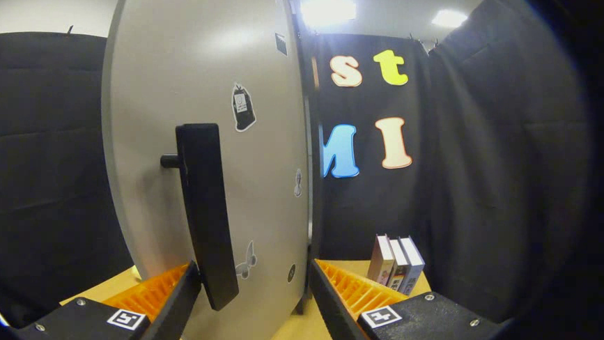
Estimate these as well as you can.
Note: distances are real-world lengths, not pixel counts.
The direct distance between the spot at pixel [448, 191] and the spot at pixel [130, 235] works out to 122 cm.
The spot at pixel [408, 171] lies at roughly 115 cm from the camera.
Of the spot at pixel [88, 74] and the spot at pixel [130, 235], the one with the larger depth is the spot at pixel [88, 74].
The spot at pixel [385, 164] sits 117 cm from the camera.
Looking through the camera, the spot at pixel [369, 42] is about 118 cm away.
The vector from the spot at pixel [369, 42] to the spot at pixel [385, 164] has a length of 87 cm.
